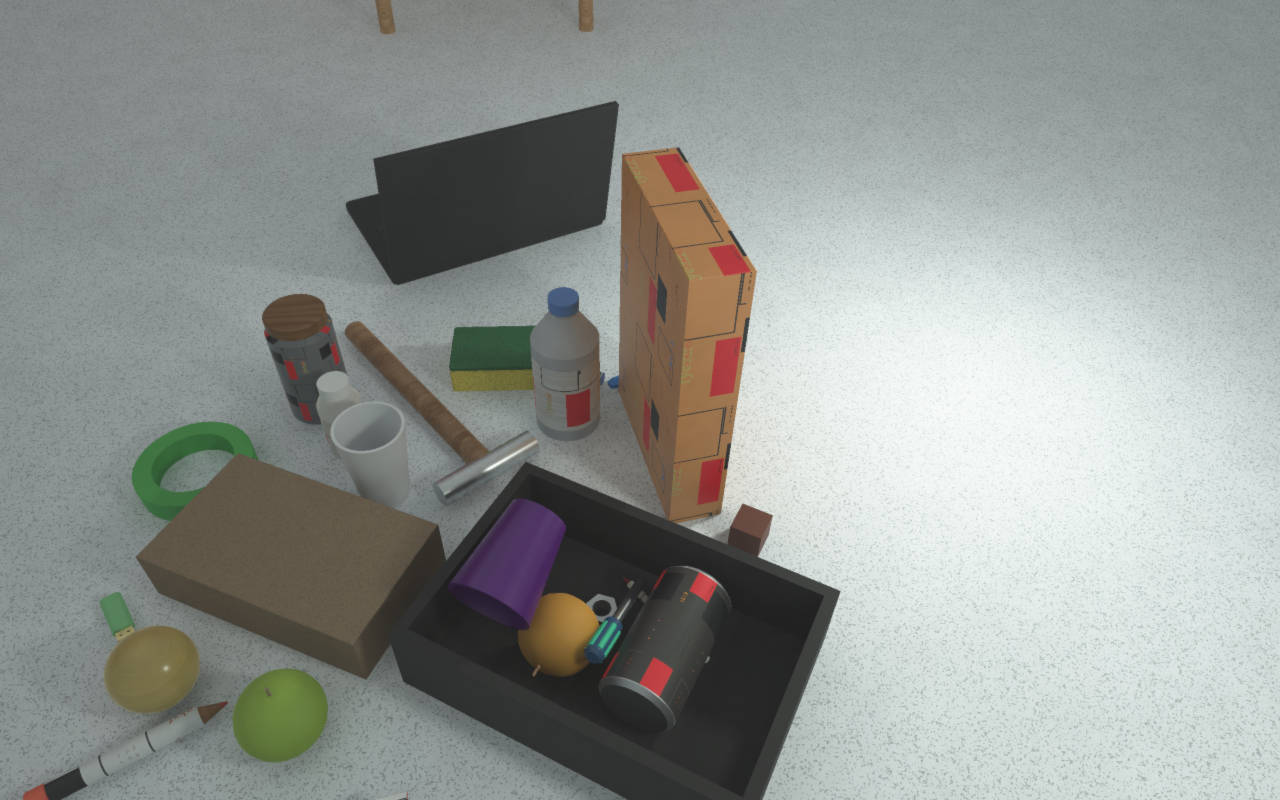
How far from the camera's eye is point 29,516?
83.1cm

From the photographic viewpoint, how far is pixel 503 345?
0.97m

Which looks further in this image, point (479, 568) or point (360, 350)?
point (360, 350)

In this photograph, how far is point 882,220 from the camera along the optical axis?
1242 millimetres

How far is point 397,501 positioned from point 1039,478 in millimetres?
652

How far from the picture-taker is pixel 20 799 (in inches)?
25.45

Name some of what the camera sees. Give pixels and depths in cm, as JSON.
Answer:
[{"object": "bottle", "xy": [566, 369], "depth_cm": 84.8}, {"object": "box", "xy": [296, 562], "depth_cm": 73.4}]

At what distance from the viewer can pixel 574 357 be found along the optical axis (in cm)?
84.0

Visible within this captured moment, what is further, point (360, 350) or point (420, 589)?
point (360, 350)

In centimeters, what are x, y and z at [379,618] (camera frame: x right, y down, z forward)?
(-21.3, 17.9, 71.2)

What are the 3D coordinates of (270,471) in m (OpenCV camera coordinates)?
(-0.342, 0.066, 0.805)

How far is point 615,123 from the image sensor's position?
108.1cm

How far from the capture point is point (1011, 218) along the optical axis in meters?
1.25

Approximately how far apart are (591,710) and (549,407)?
1.019ft

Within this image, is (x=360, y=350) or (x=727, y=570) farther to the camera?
(x=360, y=350)

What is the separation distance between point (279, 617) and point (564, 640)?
0.763 feet

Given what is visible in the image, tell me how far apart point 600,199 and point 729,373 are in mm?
532

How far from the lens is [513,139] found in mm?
1018
